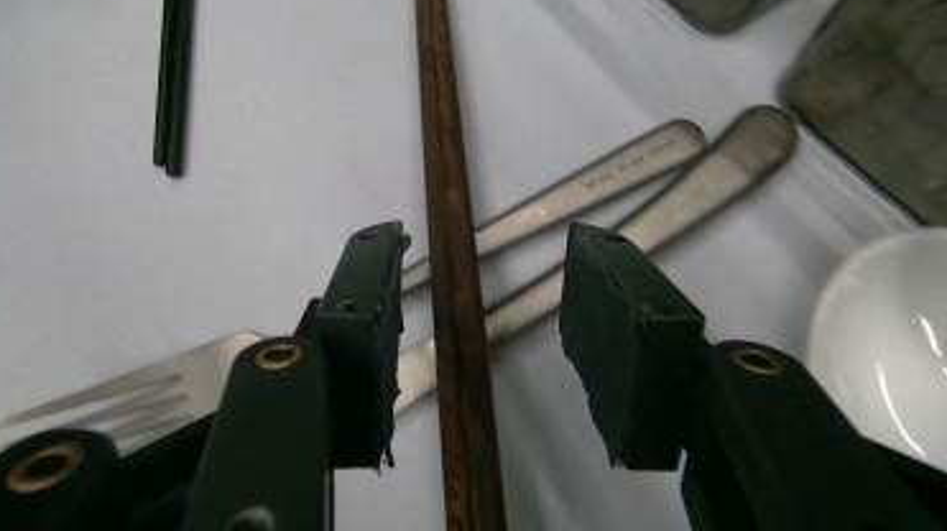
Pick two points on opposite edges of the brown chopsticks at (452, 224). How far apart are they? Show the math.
Physical size ≈ 1.3 cm
Edge pixels: (426, 227), (474, 223)
Apparent size = √((474 - 426)² + (227 - 223)²) = 48 px
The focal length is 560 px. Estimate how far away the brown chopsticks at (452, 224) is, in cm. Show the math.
Distance from the camera = focal length × physical size / apparent size = 560 × 1.3 / 48 = 15.2 cm
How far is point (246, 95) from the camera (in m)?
0.18
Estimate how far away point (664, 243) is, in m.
0.14
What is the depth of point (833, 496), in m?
0.05
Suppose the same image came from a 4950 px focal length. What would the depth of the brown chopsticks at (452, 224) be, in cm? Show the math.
Distance from the camera = focal length × physical size / apparent size = 4950 × 1.3 / 48 = 134.1 cm
